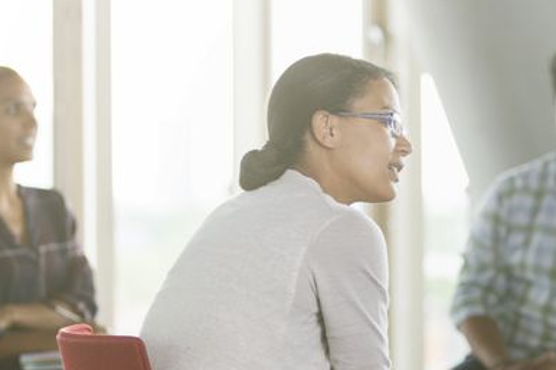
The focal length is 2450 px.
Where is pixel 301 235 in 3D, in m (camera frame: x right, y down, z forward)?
(0.04, 0.08, 3.82)

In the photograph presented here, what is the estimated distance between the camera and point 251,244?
3854mm

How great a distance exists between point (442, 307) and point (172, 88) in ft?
5.57

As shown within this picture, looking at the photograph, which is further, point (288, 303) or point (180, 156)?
point (180, 156)

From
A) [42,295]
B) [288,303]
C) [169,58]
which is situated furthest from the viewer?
[169,58]

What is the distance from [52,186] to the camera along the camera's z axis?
9.74 meters

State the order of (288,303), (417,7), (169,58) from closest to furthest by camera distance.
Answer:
(288,303) → (417,7) → (169,58)

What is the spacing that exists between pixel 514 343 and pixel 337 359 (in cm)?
356

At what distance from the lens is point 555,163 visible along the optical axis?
298 inches

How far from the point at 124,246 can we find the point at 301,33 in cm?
128

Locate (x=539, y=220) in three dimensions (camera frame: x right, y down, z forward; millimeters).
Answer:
(797, 110, 7460)

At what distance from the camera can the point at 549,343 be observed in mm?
7212

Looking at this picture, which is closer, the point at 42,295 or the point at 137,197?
the point at 42,295

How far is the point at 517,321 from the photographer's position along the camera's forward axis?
7.35 m

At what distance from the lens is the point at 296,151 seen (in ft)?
13.9

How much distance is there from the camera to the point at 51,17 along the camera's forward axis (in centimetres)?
971

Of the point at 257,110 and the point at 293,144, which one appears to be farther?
the point at 257,110

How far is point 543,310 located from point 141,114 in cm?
314

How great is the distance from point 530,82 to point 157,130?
2241 mm

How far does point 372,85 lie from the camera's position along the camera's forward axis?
14.0 ft

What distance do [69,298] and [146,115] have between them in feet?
10.2

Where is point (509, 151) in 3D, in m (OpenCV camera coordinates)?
(0.80, -0.11, 8.46)

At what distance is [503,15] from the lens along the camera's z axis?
8284mm
